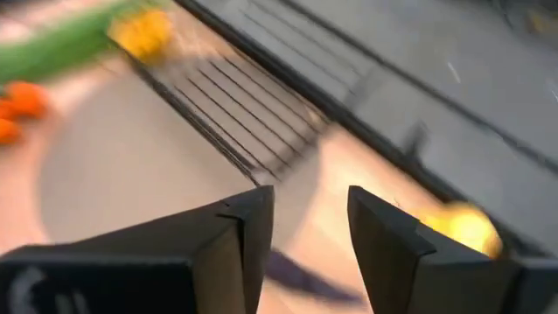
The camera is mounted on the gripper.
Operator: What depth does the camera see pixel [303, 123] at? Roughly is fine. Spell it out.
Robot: Forty-three centimetres
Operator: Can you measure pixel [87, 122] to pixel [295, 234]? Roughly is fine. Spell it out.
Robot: Thirty-three centimetres
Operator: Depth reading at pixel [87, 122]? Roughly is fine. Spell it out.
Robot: Thirty-nine centimetres
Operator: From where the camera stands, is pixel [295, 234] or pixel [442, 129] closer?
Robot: Pixel [295, 234]
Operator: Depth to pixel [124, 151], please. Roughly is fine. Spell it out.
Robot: Thirty-seven centimetres
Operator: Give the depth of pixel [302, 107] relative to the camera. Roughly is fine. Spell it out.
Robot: Forty-four centimetres
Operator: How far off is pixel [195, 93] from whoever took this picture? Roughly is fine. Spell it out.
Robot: Forty-four centimetres
